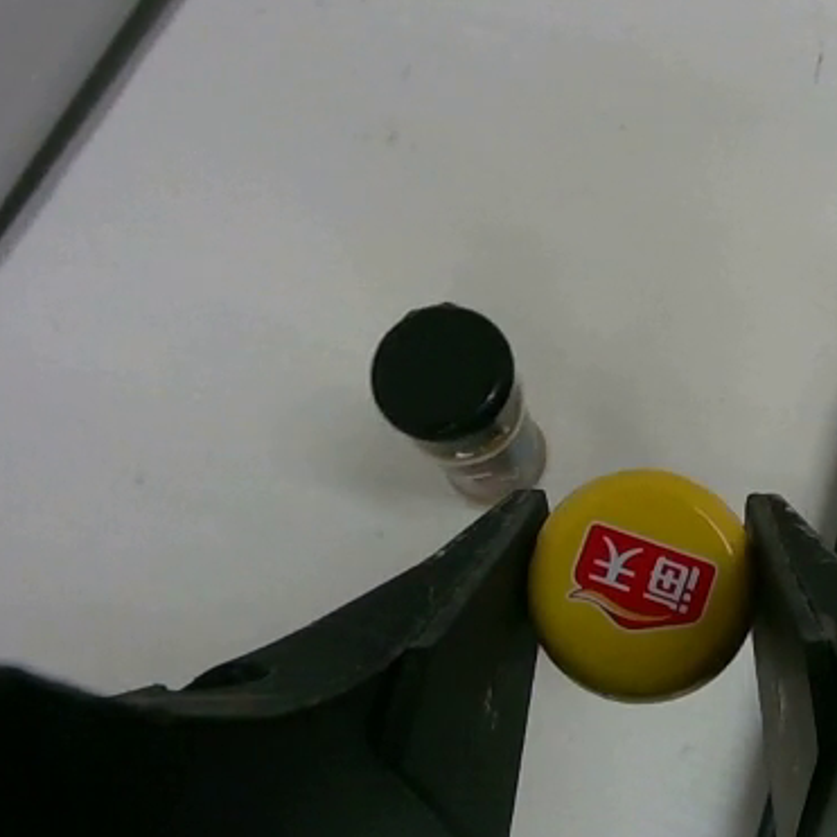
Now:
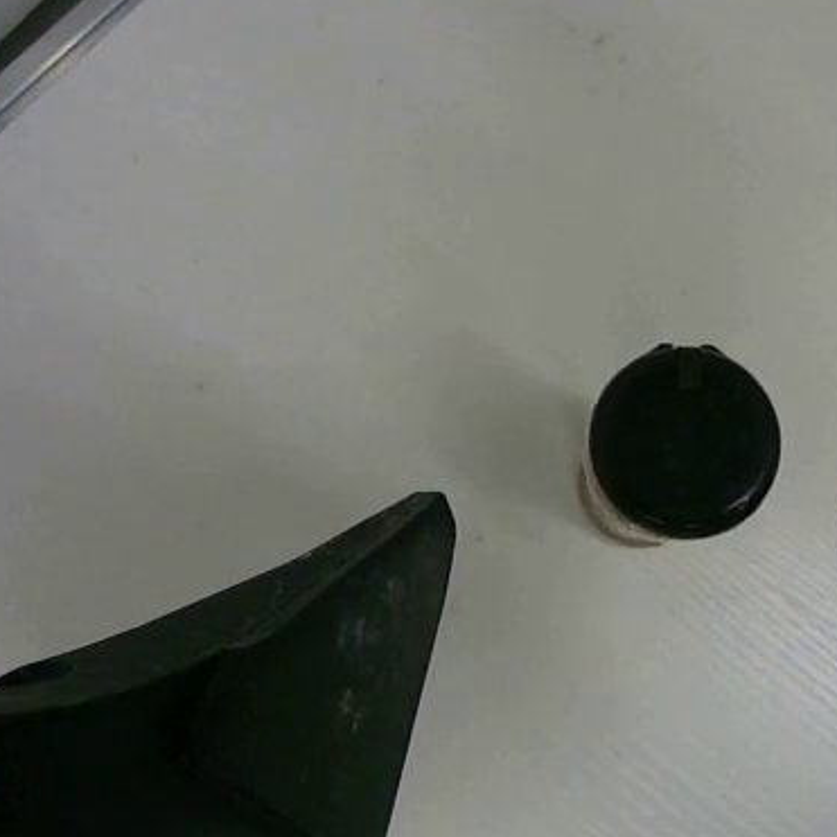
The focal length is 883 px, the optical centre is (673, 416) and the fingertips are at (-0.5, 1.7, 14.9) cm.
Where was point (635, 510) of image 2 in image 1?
[427, 433]
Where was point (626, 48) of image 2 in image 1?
[412, 137]
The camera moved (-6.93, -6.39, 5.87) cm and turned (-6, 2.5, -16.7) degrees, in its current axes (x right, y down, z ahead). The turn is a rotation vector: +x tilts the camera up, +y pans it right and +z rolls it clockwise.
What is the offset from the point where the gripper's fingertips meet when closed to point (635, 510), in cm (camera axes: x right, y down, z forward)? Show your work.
Match in image 1: (427, 433)
Lens distortion: small
Without the rotation = (427, 433) rotated by (6, -2.5, 16.7) degrees = (403, 262)
Disparity in y = 262 - 510 = -248 px
Pixels from centre = 262 - 416 = -154 px
Depth = (focal length × move down - pixels from centre × move ahead) / disparity = (883 × (-6.39) - (-154) × 5.87) / (-248) = (-5642.37 - (-903.98)) / (-248) = -4738.39 / (-248) = 19.1 cm
Right of the camera = (x - centre x) × depth / focal length = (635 - 673) × 19.1 / 883 = -0.8 cm
Down from the camera = (y - centre y) × depth / focal length = (510 - 416) × 19.1 / 883 = 2.0 cm
From the fingertips = (right, down, depth) - fingertips = (-0.8, 2.0, 19.1) - (-0.5, 1.7, 14.9) = (-0.3, 0.3, 4.2) cm
Is that point where the fingertips would close? no
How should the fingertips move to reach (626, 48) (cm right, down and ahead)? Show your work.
Match in image 1: (412, 137)
Lens distortion: small
Without the rotation = (412, 137) rotated by (6, -2.5, 16.7) degrees = (468, -45)
Disparity in x = 468 - 626 = -158 px
Pixels from centre = 468 - 673 = -205 px
Depth = (focal length × move right - pixels from centre × move ahead) / disparity = (883 × (-6.93) - (-205) × 5.87) / (-158) = (-6119.19 - (-1203.35)) / (-158) = -4915.84 / (-158) = 31.1 cm
Right of the camera = (x - centre x) × depth / focal length = (626 - 673) × 31.1 / 883 = -1.7 cm
Down from the camera = (y - centre y) × depth / focal length = (48 - 416) × 31.1 / 883 = -13.0 cm
From the fingertips = (right, down, depth) - fingertips = (-1.7, -13.0, 31.1) - (-0.5, 1.7, 14.9) = (-1.2, -14.7, 16.2) cm
Is that point where the fingertips would close? no
